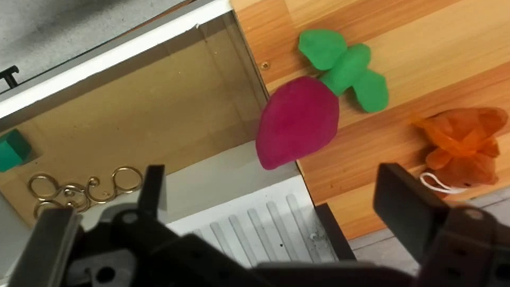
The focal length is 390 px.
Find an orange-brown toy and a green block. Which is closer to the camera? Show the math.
Orange-brown toy: pixel (460, 129), depth ~ 27.7 cm
Green block: pixel (7, 150), depth ~ 41.8 cm
Comparison: 27.7 < 41.8
Closer: orange-brown toy
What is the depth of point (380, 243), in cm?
33.7
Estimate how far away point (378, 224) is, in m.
0.346
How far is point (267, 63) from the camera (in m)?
0.300
